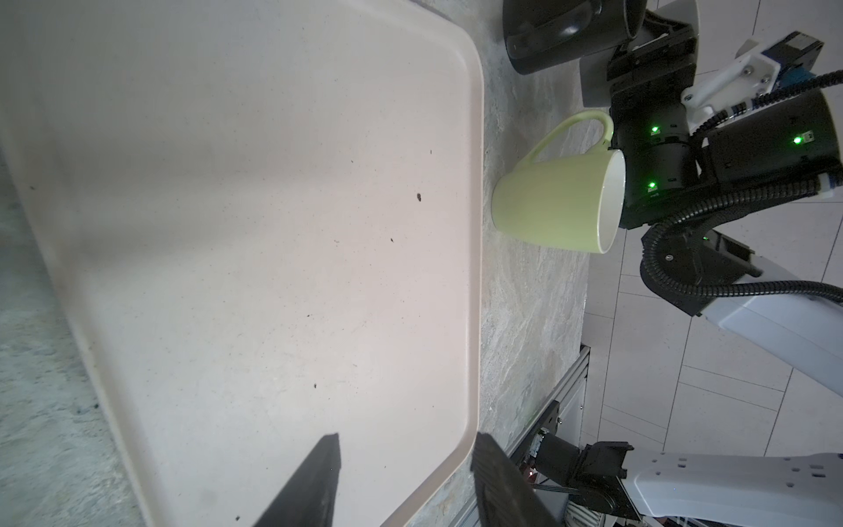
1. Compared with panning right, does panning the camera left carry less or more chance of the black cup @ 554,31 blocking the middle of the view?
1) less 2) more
1) less
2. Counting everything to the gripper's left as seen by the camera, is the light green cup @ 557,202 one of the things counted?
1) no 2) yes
1) no
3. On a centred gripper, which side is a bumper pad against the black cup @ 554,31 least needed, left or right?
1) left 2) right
1) left
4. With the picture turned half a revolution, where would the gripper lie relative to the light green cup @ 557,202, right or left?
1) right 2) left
1) right
